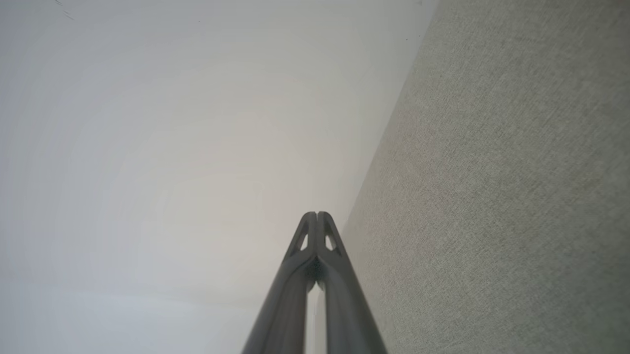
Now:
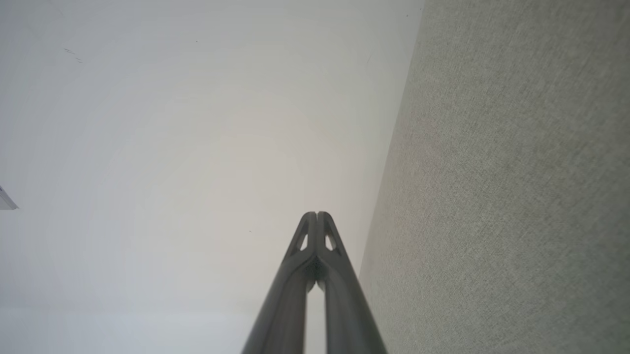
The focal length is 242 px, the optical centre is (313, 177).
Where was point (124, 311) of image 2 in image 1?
[75, 288]
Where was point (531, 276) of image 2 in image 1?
[482, 287]
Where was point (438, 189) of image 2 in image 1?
[413, 204]
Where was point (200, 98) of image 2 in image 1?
[194, 80]
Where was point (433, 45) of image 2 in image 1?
[428, 74]
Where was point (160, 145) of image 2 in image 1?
[143, 121]
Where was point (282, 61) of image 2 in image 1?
[282, 59]
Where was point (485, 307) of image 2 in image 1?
[440, 312]
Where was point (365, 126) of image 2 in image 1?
[352, 135]
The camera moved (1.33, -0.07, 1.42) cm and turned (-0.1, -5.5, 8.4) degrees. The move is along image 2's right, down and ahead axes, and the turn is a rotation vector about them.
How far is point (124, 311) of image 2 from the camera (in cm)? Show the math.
Same point in image 1: (75, 288)
Lens distortion: too large to triangulate
Estimated depth ≈ 85.5 cm
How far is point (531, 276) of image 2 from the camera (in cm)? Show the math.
Same point in image 1: (482, 287)
Lens distortion: too large to triangulate
Estimated depth ≈ 13.4 cm
